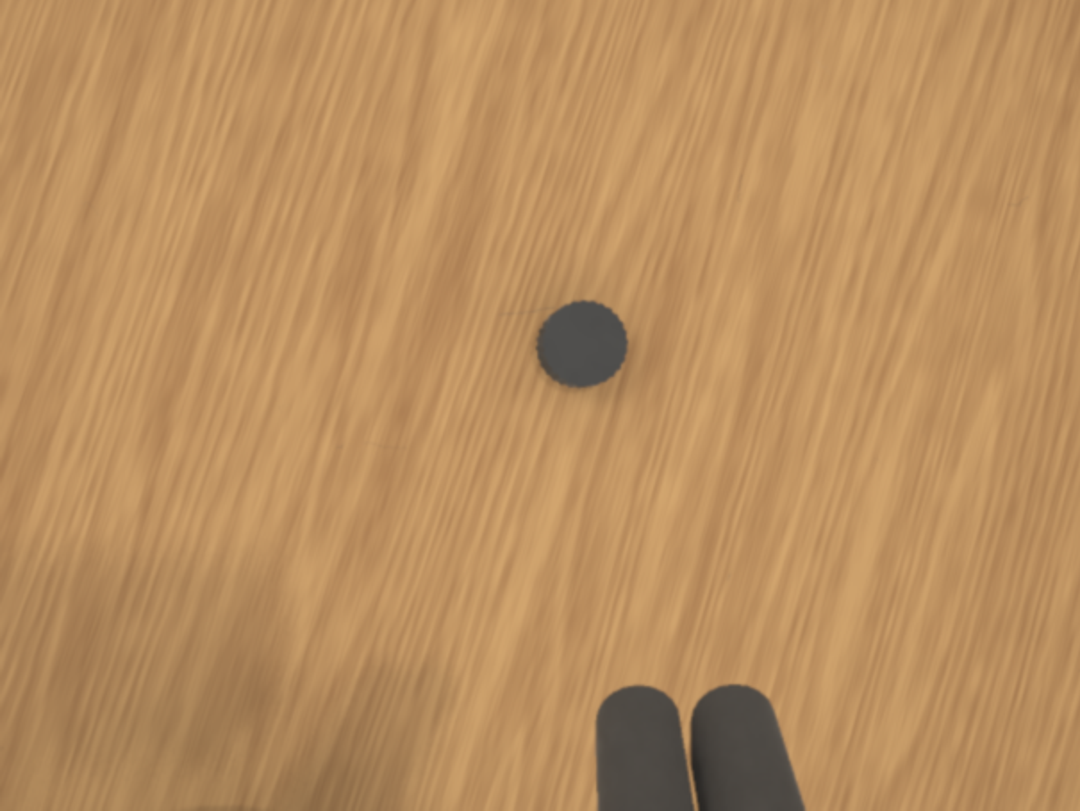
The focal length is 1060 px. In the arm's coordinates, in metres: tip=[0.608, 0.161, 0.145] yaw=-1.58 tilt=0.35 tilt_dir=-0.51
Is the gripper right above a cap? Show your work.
Cap: pixel (582, 343)
Where the gripper would land: (508, 538)
Offset right in the picture ≈ 0.019 m
Offset up in the picture ≈ 0.051 m
Picture right, in the arm's axes = (cos(yaw), sin(yaw)) = (cos(-1.58), sin(-1.58)) = (-0.009, -1.000)
Picture up, in the arm's axes = (-sin(yaw), cos(yaw)) = (1.000, -0.009)
Move = offset right × picture right + offset up × picture up = 0.019 × (-0.009, -1.000) + 0.051 × (1.000, -0.009) = (0.051, -0.019) m
Goal = tip + move = (0.608, 0.161) + (0.051, -0.019) = (0.659, 0.142) m
Distance to move = √(0.051² + (-0.019)²) = 0.054 m
Lined up (within 0.02 m)? 0.054 ≥ 0.02, so no
